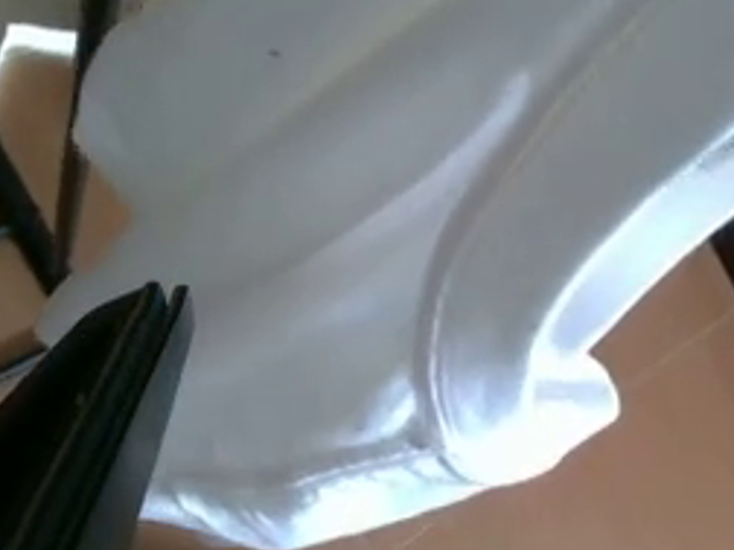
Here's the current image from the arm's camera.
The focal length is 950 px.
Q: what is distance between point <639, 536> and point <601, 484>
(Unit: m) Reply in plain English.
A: As the crow flies, point <639, 536> to point <601, 484> is 0.10 m.
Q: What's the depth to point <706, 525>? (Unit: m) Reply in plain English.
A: Point <706, 525> is at a depth of 1.47 m.
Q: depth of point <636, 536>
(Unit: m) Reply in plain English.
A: The z-distance from the camera to point <636, 536> is 1.43 m.
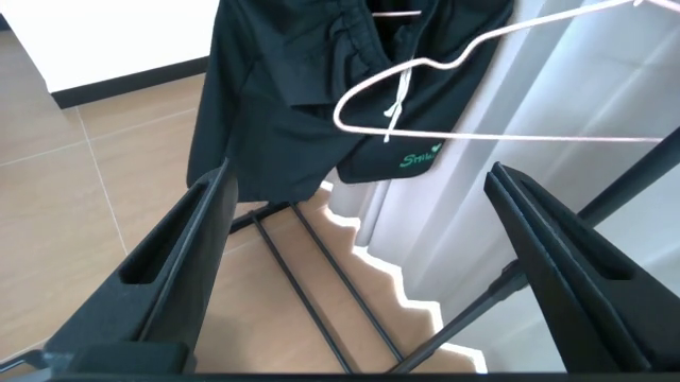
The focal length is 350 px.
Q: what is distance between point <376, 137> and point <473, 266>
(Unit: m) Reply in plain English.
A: As the crow flies, point <376, 137> to point <473, 266> is 0.57 m.
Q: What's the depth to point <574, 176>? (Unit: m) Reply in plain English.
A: Point <574, 176> is at a depth of 0.59 m.
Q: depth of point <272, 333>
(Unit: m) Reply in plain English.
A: The z-distance from the camera to point <272, 333> is 1.13 m.
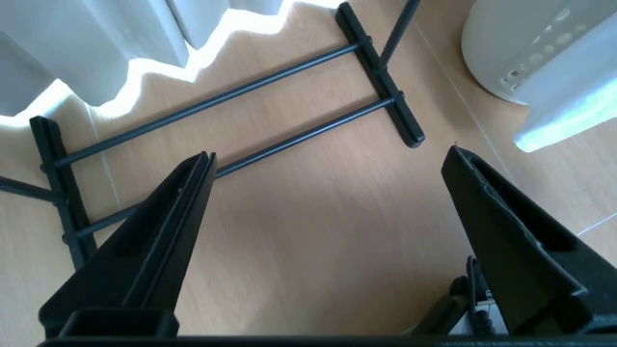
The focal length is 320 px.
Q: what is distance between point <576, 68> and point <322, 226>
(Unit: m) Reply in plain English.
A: As the crow flies, point <576, 68> to point <322, 226> is 0.52 m.
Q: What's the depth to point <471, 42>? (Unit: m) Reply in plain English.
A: Point <471, 42> is at a depth of 0.74 m.
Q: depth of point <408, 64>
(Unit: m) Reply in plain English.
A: The z-distance from the camera to point <408, 64> is 0.79 m.
